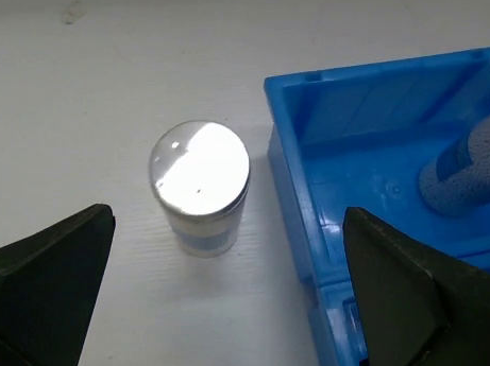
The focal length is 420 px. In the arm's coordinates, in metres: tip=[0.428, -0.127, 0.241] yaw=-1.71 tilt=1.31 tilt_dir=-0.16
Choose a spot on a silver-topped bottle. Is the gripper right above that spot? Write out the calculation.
Silver-topped bottle: pixel (200, 169)
Going straight down, the gripper lands at: (212, 296)
Offset right in the image ≈ -0.012 m
Offset up in the image ≈ 0.051 m
Image right, in the arm's axes = (cos(yaw), sin(yaw)) = (cos(-1.71), sin(-1.71)) = (-0.139, -0.990)
Image up, in the arm's axes = (-sin(yaw), cos(yaw)) = (0.990, -0.139)
Move = offset right × image right + offset up × image up = -0.012 × (-0.139, -0.990) + 0.051 × (0.990, -0.139) = (0.052, 0.005) m
New position = tip + move = (0.428, -0.127) + (0.052, 0.005) = (0.480, -0.122) m
Distance to move = √(0.052² + 0.005²) = 0.052 m
Lined up (within 0.02 m)? 0.052 ≥ 0.02, so no
